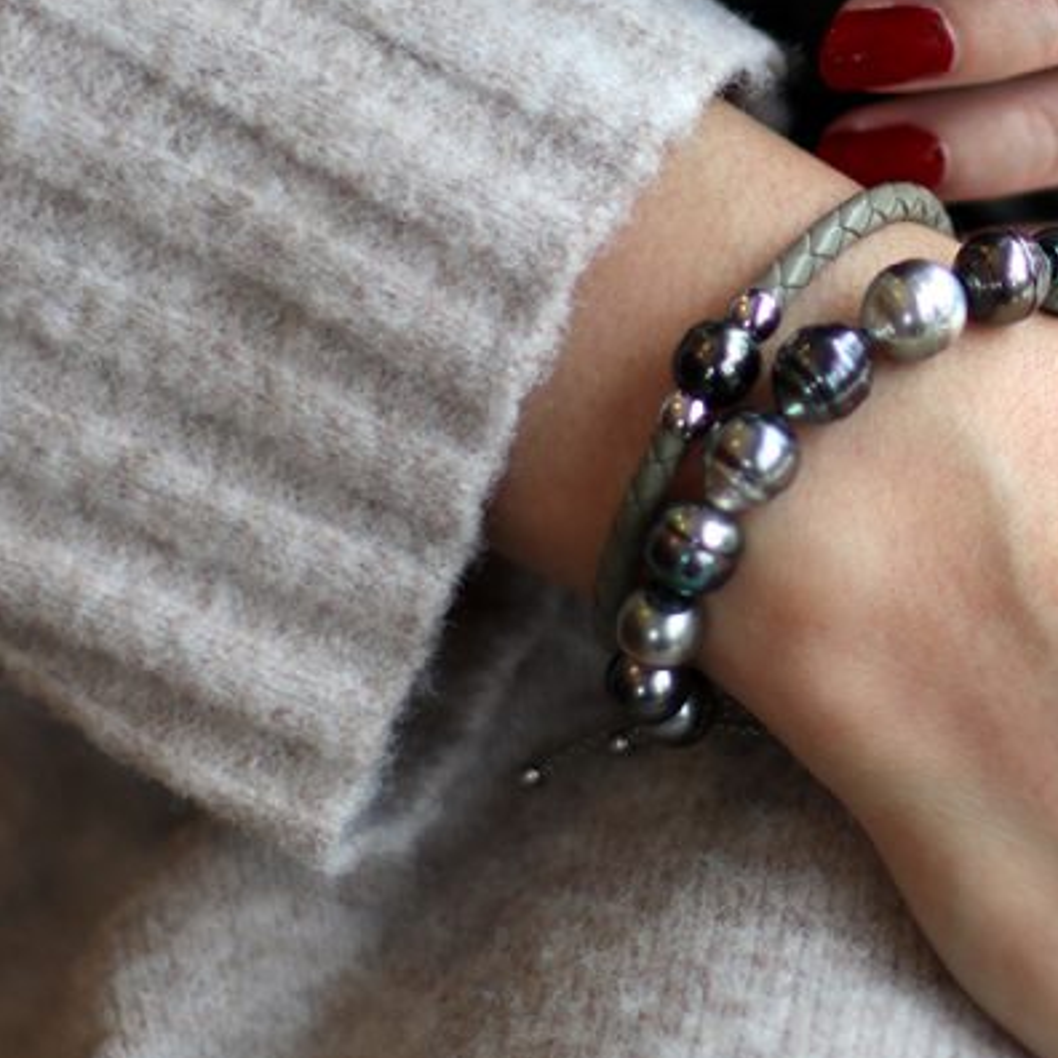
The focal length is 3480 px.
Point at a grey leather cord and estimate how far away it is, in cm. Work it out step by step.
Location: (776, 284)
Edge pixels: (594, 610), (893, 183)
Span in the image = sqrt((893 - 594)^2 + (610 - 183)^2) = 521 px
Physical span ≈ 5.1 cm
Distance from the camera = focal length * physical span / span in the image = 3480 * 5.1 / 521 = 34.1 cm
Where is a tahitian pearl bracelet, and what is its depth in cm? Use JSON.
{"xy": [816, 399], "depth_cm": 33.1}
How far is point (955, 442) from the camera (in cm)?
33.9
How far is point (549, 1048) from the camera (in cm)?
33.2
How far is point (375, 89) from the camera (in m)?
0.344
